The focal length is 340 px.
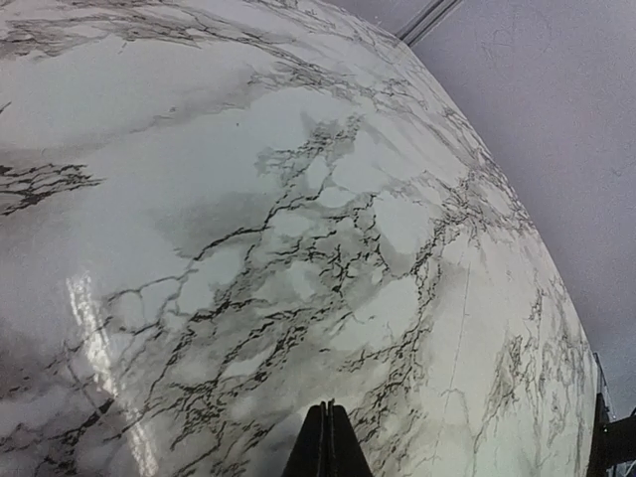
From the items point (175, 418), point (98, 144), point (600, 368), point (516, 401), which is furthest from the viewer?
point (600, 368)

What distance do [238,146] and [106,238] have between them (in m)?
0.078

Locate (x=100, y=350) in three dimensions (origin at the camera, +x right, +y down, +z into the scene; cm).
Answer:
(-6.4, 3.0, 7.8)

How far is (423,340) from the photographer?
165mm

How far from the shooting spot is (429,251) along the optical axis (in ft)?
0.690

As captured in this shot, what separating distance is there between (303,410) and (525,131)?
1.927 feet

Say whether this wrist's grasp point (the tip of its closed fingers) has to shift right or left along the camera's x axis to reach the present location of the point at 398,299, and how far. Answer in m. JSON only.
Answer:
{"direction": "right", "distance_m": 0.037}

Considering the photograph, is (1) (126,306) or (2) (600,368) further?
(2) (600,368)

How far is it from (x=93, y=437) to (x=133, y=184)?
0.086 metres

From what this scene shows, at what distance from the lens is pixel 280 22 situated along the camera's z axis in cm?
25.9

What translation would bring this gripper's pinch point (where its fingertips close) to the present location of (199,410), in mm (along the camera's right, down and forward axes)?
(-38, -3, -5)

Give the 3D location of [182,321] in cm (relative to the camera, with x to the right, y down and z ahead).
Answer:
(-4.5, 2.4, 9.8)

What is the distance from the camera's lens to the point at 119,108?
4.64 inches

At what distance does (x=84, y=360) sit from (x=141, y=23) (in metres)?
0.187

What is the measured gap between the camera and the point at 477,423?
160 mm

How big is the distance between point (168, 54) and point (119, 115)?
0.062 metres

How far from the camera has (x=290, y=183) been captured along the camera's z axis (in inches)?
6.33

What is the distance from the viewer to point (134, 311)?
0.090 m

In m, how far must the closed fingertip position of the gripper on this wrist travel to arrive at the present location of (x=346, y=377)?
0.034

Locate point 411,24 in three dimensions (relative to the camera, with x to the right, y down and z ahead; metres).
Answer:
(0.176, -0.443, 0.557)

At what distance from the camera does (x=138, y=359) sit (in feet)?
0.277

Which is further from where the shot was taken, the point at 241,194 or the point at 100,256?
the point at 241,194

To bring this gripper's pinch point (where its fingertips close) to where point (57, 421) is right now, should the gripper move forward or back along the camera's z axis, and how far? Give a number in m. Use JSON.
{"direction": "back", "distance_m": 0.032}

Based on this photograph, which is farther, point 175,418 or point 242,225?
point 242,225

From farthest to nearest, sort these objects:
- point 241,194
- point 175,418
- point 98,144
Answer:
point 241,194, point 98,144, point 175,418

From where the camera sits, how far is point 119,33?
0.136 metres

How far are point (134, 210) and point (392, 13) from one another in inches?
24.30
